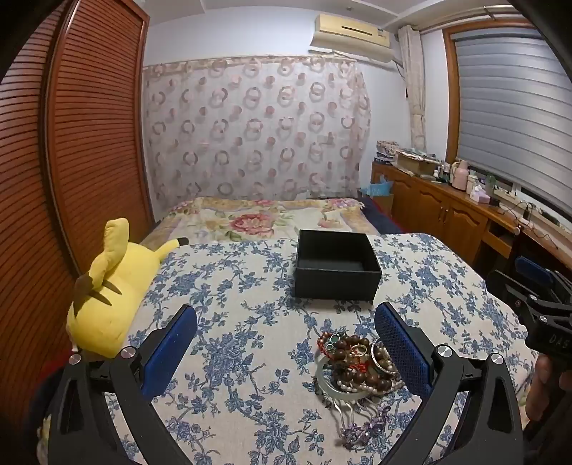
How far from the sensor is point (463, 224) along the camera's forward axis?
112.3cm

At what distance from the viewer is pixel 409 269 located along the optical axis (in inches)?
15.56

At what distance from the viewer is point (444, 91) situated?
4.281 ft

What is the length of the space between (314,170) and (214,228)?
4.609 feet

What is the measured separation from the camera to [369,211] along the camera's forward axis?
4.667 ft

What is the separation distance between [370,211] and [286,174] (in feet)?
3.497

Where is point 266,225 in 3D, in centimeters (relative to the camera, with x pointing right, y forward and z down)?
(-10.7, 123.1, -9.9)

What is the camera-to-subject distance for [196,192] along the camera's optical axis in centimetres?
210.2

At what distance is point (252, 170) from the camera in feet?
6.897

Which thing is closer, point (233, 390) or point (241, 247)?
point (233, 390)

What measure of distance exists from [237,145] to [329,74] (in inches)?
47.56

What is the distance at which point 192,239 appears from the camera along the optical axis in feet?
3.326

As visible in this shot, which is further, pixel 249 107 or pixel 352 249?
pixel 249 107

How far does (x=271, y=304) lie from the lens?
1.061ft

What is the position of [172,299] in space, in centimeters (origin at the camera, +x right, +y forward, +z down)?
(-18.7, 32.0, 9.2)

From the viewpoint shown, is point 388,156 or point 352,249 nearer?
point 352,249

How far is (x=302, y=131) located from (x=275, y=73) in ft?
2.213

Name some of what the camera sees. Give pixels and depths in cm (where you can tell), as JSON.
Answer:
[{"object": "floral-cloth worktop", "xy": [250, 358], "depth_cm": 23.9}, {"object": "empty black box", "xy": [336, 265]}]
